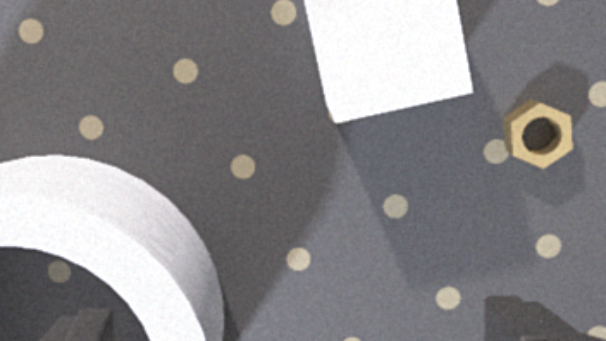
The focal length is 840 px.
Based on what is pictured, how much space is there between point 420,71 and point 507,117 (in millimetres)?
47

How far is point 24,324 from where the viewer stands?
25.5 centimetres

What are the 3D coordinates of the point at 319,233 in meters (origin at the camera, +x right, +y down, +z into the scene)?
(0.005, 0.019, 0.252)

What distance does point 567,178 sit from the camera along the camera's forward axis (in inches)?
9.87

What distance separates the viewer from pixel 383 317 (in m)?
0.26

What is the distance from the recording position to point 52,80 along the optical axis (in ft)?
0.78

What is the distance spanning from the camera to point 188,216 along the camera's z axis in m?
0.25

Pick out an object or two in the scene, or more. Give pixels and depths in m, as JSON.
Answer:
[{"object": "nut", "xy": [555, 142], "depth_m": 0.243}, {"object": "cube", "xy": [388, 38], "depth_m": 0.206}]

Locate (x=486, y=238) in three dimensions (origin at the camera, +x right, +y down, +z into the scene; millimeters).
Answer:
(54, 20, 254)

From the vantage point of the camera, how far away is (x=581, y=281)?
25.8cm

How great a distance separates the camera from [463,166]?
0.25 metres

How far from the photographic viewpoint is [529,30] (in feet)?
0.79
